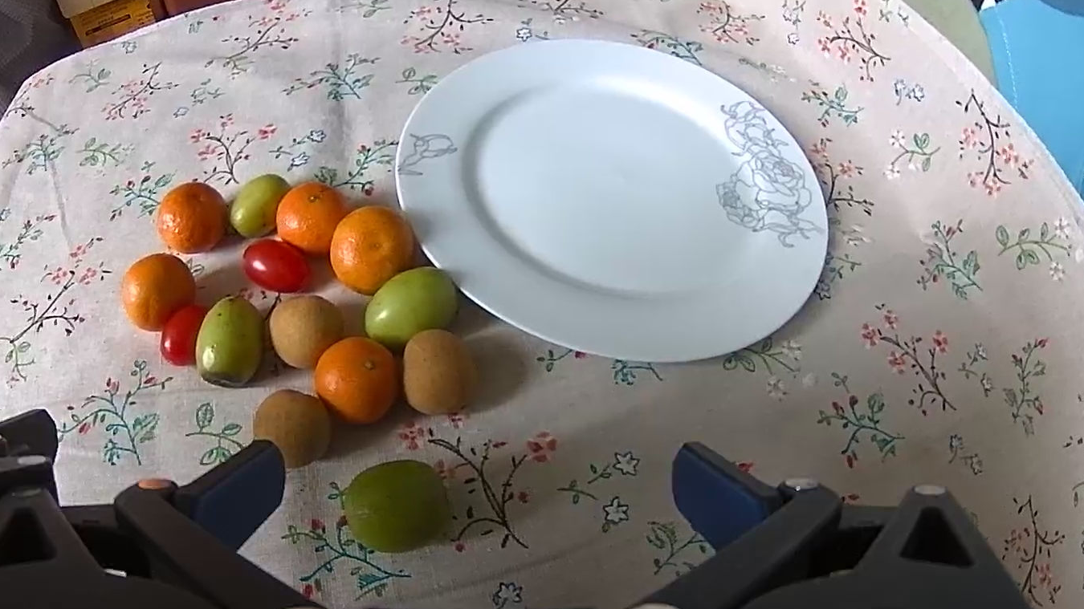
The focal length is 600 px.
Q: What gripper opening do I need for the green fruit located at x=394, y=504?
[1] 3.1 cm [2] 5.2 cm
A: [1] 3.1 cm
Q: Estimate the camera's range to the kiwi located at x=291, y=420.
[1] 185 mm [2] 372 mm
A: [1] 185 mm
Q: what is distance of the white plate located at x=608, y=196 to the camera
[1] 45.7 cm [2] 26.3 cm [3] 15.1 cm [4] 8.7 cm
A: [2] 26.3 cm
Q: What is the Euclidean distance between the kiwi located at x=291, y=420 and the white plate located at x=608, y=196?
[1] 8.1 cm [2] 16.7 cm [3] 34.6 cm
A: [2] 16.7 cm
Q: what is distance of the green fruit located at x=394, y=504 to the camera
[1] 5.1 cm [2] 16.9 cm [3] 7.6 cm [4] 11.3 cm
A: [2] 16.9 cm
